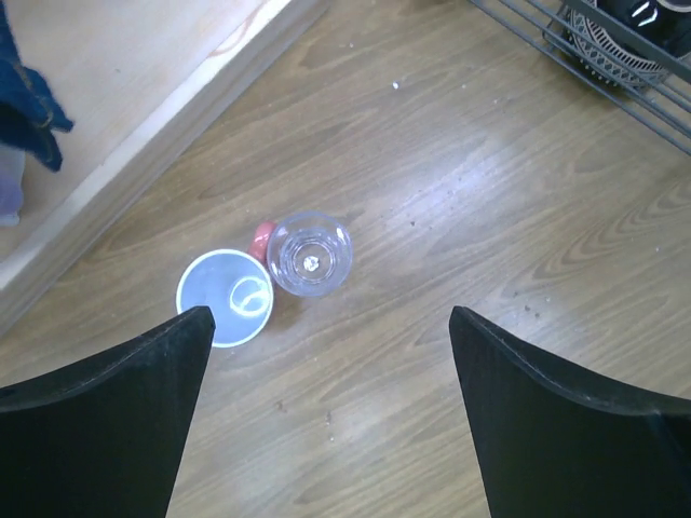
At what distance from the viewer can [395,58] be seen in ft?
1.31

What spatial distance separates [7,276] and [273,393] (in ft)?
0.77

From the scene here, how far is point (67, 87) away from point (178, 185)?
0.455 feet

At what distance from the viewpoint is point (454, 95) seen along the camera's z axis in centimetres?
39.8

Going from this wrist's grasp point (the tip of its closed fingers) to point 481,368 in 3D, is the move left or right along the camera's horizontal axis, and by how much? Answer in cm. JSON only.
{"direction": "right", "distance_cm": 4.3}

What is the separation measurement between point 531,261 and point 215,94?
0.32 m

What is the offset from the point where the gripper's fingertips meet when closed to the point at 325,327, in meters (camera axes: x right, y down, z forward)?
(-0.014, 0.038, 0.233)

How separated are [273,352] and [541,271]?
0.839ft

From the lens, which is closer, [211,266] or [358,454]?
[211,266]

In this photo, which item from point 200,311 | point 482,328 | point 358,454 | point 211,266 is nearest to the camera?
point 482,328

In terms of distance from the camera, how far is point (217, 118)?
39.3 cm

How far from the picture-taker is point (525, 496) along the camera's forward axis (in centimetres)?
8.8

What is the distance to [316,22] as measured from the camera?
1.317 ft

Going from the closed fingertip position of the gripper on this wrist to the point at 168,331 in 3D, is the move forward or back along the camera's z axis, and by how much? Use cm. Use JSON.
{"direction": "back", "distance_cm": 3.3}

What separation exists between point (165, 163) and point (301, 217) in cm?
13.3

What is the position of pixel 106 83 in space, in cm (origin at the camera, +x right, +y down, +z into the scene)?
(-22.5, -16.8, 38.9)

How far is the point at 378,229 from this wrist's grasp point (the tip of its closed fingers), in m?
0.25

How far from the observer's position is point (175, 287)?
382mm

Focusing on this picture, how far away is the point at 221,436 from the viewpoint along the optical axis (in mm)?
374

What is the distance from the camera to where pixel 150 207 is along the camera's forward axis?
387 mm

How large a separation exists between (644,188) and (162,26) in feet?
1.57

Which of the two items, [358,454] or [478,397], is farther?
[358,454]

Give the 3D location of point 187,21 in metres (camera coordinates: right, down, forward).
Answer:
(-0.152, -0.229, 0.394)

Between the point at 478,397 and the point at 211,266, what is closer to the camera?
the point at 478,397

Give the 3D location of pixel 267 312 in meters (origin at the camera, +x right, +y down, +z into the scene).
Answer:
(-0.057, 0.034, 0.297)

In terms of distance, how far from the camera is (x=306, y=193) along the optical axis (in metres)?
0.39

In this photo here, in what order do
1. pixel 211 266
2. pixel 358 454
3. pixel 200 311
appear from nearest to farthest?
pixel 200 311
pixel 211 266
pixel 358 454
